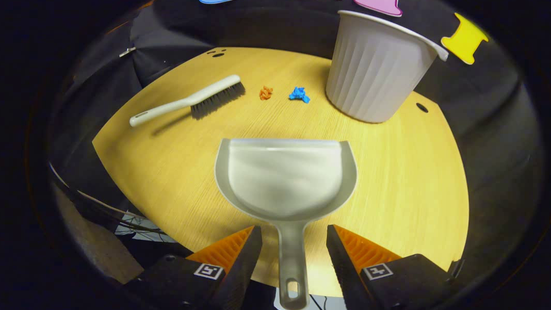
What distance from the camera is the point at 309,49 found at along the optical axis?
0.530m

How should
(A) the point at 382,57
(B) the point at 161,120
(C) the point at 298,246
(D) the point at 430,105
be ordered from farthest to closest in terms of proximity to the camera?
(D) the point at 430,105, (B) the point at 161,120, (A) the point at 382,57, (C) the point at 298,246

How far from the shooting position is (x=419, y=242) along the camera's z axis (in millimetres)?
160

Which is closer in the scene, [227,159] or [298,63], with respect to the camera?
[227,159]

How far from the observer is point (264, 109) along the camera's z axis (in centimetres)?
34.1

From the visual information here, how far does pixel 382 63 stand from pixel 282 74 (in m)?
0.314

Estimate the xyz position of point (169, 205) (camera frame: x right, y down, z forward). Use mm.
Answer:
(-176, 90, 218)

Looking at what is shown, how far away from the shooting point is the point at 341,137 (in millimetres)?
295

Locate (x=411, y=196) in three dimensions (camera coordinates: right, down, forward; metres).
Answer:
(0.244, 0.085, 0.214)

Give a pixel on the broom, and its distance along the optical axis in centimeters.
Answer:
[188,101], 28.8 centimeters

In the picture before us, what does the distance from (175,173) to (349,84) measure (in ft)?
1.228

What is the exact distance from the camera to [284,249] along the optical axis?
0.455ft

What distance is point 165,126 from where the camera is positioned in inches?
12.67

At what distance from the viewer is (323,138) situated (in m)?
0.293

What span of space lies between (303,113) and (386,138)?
0.628 feet

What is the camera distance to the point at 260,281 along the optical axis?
6.10 inches

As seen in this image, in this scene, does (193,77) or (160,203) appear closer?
(160,203)

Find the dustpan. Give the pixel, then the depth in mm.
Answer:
[286,178], 240 mm

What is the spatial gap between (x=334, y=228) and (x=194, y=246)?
19.5 cm
